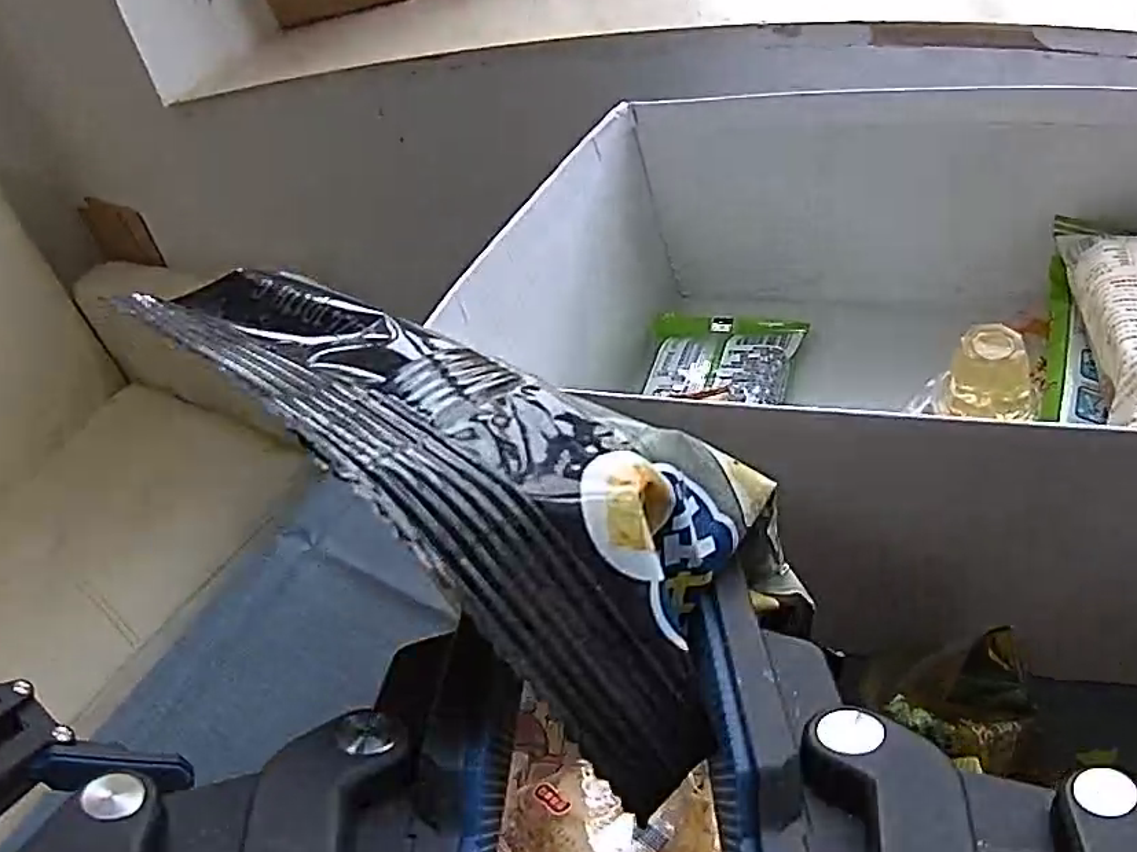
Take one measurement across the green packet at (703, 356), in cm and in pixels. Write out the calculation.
Real span ≈ 6.8 cm
Opposite edges: (654, 354), (791, 362)
Span in the image = √((791 - 654)² + (362 - 354)²) = 137 px
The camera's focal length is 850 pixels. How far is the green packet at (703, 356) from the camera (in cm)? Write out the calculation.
Distance from the camera = focal length × real span / span in the image = 850 × 6.8 / 137 = 42.2 cm
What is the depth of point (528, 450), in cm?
10.2
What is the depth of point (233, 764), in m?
0.31
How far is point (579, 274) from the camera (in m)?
0.38
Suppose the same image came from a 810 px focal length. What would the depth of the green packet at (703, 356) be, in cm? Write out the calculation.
Distance from the camera = focal length × real span / span in the image = 810 × 6.8 / 137 = 40.2 cm
